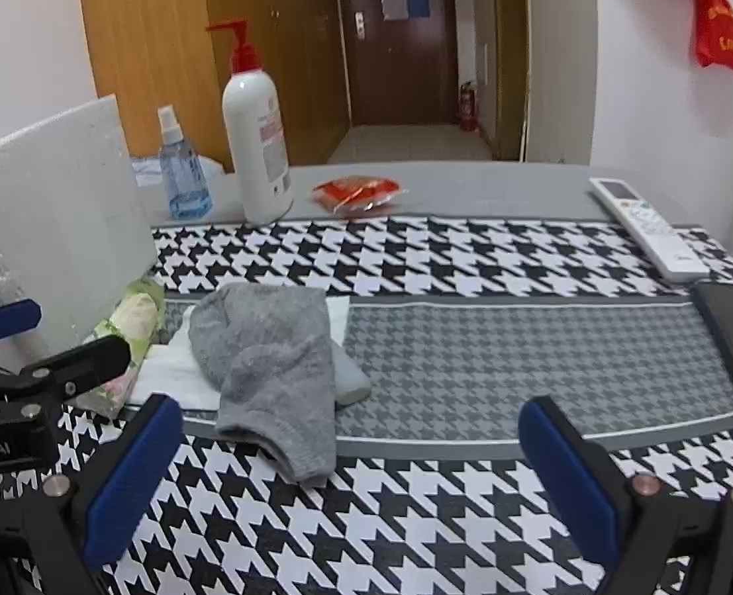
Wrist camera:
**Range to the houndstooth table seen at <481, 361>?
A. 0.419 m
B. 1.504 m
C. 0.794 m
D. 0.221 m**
D. 0.221 m

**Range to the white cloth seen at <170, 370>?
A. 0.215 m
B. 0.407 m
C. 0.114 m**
A. 0.215 m

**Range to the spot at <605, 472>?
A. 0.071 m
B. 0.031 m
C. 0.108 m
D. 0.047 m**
A. 0.071 m

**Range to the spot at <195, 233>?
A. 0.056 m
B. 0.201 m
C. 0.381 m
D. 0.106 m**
C. 0.381 m

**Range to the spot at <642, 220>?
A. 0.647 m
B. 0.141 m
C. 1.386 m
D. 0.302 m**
D. 0.302 m

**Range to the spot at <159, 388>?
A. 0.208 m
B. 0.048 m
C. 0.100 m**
A. 0.208 m

